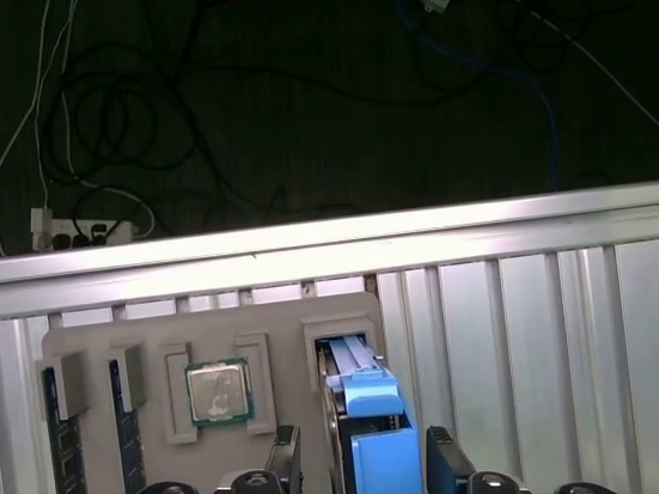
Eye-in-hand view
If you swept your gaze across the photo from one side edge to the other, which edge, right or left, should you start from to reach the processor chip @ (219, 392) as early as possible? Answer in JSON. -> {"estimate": "left"}
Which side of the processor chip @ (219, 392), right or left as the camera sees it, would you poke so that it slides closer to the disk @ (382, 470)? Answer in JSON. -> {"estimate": "left"}
